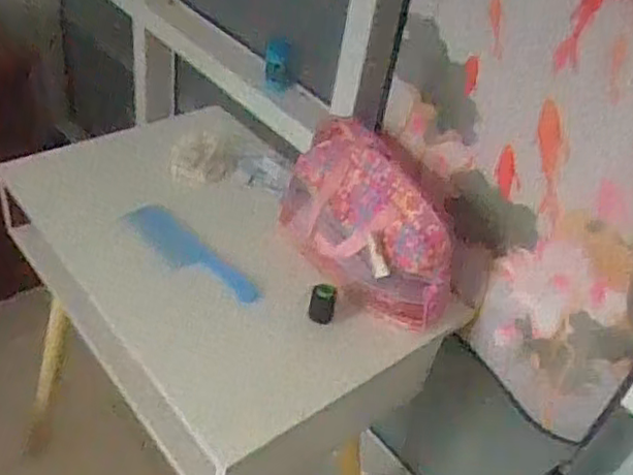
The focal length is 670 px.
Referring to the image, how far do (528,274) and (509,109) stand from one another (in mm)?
189

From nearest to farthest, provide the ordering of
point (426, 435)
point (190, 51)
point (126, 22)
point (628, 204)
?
point (628, 204) → point (190, 51) → point (426, 435) → point (126, 22)

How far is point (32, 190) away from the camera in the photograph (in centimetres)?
90.1

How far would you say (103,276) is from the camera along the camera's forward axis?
86.6 centimetres

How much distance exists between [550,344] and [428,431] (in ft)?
1.880

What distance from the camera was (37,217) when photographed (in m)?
0.901

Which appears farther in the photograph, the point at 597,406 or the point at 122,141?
the point at 122,141

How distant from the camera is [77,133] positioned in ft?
7.004

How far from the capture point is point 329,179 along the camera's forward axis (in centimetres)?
82.2

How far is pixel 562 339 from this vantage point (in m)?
0.749

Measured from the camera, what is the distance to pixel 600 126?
0.642 meters

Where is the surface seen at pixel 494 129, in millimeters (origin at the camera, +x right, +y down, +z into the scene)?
(204, -124, 777)

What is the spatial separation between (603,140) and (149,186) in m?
0.611

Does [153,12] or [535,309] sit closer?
[535,309]

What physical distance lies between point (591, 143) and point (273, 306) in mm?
394

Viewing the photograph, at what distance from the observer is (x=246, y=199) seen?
3.235 ft

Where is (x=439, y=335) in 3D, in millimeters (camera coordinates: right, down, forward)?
(150, 119, 824)

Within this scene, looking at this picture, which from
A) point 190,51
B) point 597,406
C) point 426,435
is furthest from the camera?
point 426,435

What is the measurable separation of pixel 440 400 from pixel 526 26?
0.775 m

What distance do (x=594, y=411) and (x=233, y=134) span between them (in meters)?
0.627

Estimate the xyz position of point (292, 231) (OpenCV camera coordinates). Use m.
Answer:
(-0.032, -0.008, 0.892)

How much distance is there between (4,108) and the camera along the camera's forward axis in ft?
5.659

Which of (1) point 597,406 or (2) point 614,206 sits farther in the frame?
(1) point 597,406
